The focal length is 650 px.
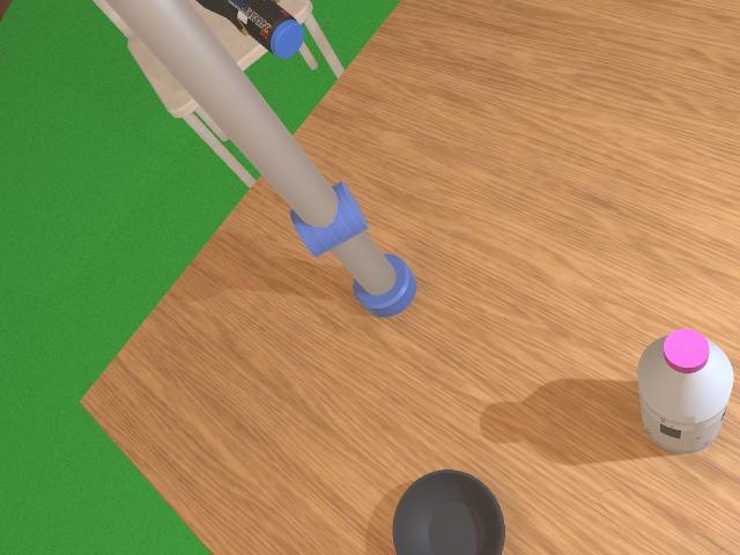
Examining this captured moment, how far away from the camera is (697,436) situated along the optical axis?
560mm

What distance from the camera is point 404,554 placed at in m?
0.642

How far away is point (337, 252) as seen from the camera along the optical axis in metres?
0.694

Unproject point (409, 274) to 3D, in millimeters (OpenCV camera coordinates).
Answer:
(48, -4, 785)

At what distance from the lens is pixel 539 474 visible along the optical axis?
25.90 inches

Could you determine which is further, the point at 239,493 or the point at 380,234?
the point at 380,234

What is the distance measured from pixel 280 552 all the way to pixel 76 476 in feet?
4.213

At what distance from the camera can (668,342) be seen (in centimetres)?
47.6

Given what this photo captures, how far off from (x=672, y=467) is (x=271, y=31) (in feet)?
2.635

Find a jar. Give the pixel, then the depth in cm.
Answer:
(269, 26), 99.0 cm

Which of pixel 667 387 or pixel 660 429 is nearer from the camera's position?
pixel 667 387

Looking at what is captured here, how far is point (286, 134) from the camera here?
0.556 meters

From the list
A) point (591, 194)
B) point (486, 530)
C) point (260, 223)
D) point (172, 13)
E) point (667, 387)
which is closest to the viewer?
point (172, 13)

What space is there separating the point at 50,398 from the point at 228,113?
173.9 cm

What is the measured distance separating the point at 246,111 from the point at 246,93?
14mm

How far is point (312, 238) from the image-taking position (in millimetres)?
651

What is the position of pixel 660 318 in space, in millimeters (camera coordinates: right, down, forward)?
(306, 43, 680)

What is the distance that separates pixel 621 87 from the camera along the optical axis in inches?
32.46

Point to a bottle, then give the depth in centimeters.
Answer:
(683, 391), 49.2 centimeters
